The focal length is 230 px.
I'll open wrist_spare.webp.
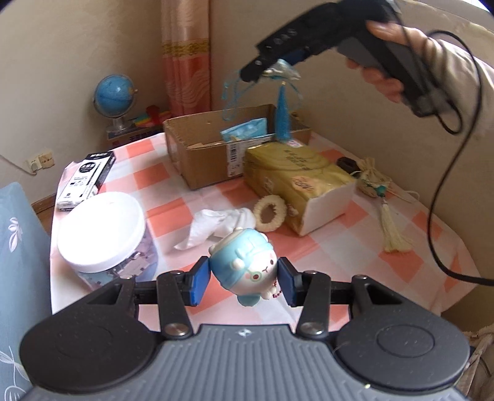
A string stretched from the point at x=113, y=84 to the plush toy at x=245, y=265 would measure 106.8 centimeters.
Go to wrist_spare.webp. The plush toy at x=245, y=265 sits 14.0 centimeters from the camera.
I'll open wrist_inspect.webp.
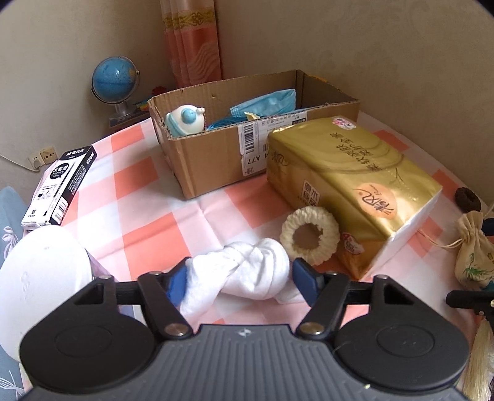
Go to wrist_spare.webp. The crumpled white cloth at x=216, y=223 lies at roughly 25.2 centimeters from the camera.
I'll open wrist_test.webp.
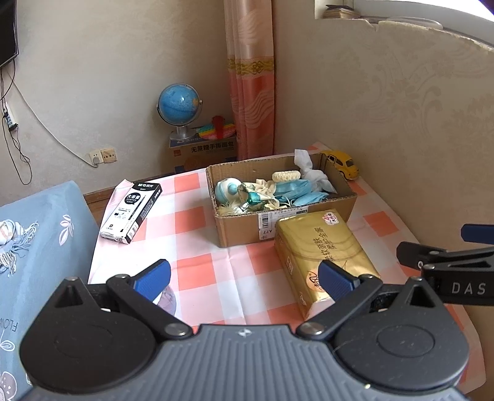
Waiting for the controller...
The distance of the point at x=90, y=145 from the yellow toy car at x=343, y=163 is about 131.8 centimeters.
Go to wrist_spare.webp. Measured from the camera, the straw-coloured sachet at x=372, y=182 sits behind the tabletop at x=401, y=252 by 7.3 centimeters.
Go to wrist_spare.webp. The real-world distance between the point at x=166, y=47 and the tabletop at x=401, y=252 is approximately 105.0 centimeters.
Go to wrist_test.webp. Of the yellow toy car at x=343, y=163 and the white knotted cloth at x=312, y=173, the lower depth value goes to the white knotted cloth.
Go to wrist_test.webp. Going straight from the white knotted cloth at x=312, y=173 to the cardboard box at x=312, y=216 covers 12.6 centimeters.
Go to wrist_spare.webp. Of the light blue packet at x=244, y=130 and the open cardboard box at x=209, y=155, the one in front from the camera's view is the open cardboard box.
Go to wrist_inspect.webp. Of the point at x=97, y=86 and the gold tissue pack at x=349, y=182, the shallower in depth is the gold tissue pack at x=349, y=182.
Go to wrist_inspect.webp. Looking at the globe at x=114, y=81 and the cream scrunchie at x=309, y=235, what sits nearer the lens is the cream scrunchie.
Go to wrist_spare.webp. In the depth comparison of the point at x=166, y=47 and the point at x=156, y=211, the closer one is the point at x=156, y=211.
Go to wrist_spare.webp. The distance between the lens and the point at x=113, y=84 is 80.3 centimeters.
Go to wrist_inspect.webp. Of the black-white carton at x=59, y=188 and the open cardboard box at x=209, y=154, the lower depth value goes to the open cardboard box.
